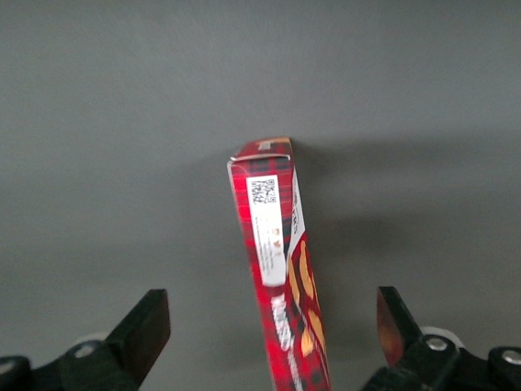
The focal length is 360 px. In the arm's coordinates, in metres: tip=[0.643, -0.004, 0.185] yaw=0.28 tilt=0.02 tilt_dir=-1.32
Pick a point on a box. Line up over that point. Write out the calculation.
Box: at (276, 235)
Where the gripper would land: (276, 241)
Error right in the image ≈ 0.000 m
Error up in the image ≈ 0.003 m
Image right, in the arm's axes = (cos(yaw), sin(yaw)) = (cos(0.28), sin(0.28)) = (0.961, 0.276)
Image up, in the arm's axes = (-sin(yaw), cos(yaw)) = (-0.276, 0.961)
Move = error right · image right + error up · image up = 0.000 · (0.961, 0.276) + 0.003 · (-0.276, 0.961) = (-0.001, 0.003) m
Target = tip + move = (0.643, -0.004) + (-0.001, 0.003) = (0.642, -0.001) m
Distance to move = √((-0.001)² + 0.003²) = 0.003 m
Lined up before the move (within 0.02 m)? 0.003 < 0.02, so yes
